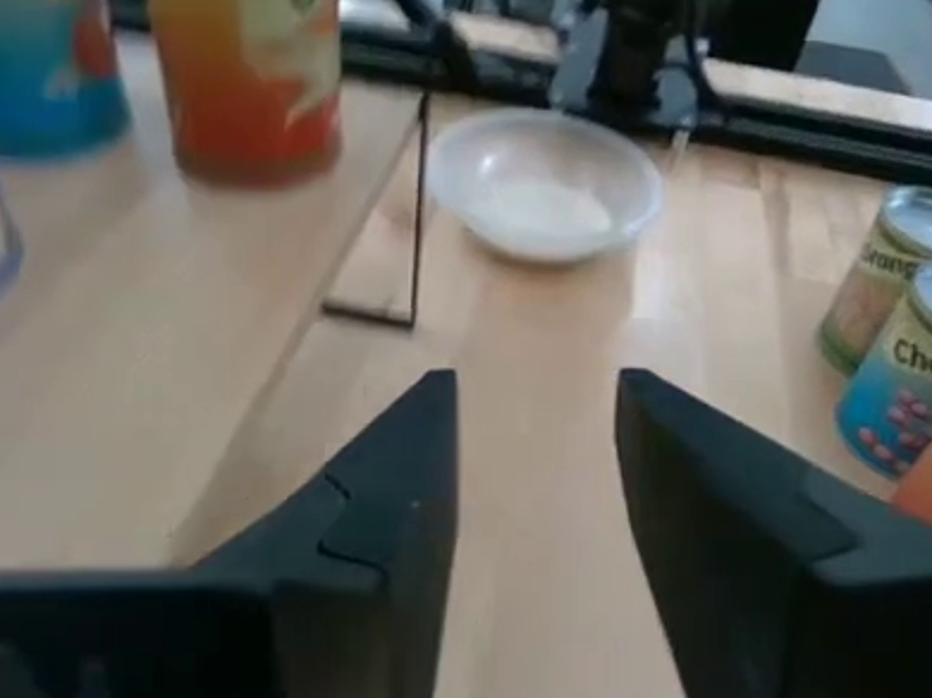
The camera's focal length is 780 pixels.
Does the white bowl fit in 0.1 m of space side to side?
Answer: no
What's the distance to the white bowl from the camera position, in metres?
Answer: 0.568 m
